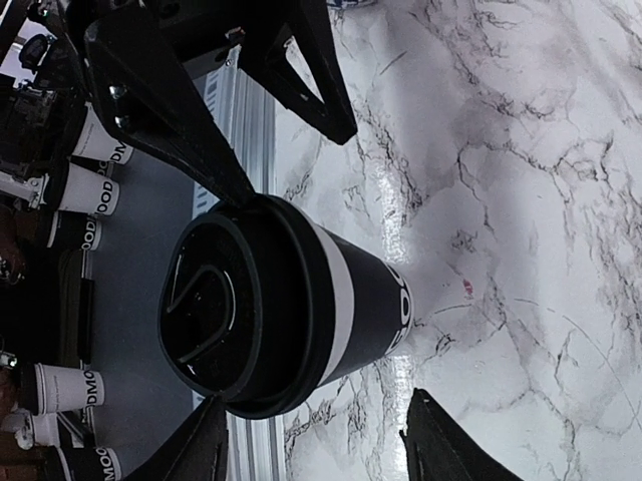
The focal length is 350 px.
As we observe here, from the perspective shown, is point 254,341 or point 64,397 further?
point 64,397

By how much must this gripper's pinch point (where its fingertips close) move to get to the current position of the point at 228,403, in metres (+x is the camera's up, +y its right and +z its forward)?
(-0.009, -0.032, 0.021)

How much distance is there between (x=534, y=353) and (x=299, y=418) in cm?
16.9

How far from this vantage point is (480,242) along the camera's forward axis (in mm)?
184

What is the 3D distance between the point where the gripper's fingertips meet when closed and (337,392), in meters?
0.139

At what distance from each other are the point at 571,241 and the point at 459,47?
15.4cm

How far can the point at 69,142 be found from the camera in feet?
1.477

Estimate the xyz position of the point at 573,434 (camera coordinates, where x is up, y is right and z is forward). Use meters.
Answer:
(-0.105, 0.140, 0.128)

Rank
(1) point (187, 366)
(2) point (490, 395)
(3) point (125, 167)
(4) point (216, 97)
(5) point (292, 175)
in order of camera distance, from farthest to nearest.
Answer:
(3) point (125, 167), (4) point (216, 97), (5) point (292, 175), (2) point (490, 395), (1) point (187, 366)

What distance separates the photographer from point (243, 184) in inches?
4.33

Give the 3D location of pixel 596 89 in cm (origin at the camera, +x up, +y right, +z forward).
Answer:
(9.1, 17.2, 14.7)

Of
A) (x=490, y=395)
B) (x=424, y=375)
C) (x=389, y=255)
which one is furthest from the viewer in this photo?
(x=389, y=255)

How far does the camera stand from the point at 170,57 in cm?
9.1

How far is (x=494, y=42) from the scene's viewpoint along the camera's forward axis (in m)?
0.193

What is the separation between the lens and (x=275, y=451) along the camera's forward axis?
0.808 ft

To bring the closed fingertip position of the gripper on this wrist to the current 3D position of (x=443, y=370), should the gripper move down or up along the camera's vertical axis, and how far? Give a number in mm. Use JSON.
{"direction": "down", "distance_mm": 25}

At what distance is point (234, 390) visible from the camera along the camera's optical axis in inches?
4.07

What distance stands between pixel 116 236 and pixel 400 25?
0.507m

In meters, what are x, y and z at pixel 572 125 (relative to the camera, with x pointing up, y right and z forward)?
(0.067, 0.153, 0.157)

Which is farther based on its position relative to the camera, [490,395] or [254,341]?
[490,395]

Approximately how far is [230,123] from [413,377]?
12.05 inches

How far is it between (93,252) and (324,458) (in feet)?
1.905

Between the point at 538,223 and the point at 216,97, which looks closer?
the point at 538,223

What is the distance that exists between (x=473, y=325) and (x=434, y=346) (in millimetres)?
27

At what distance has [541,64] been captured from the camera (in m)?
0.171

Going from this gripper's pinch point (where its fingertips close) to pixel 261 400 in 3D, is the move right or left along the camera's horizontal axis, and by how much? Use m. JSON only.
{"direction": "left", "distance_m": 0.019}

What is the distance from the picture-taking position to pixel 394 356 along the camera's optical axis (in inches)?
8.00
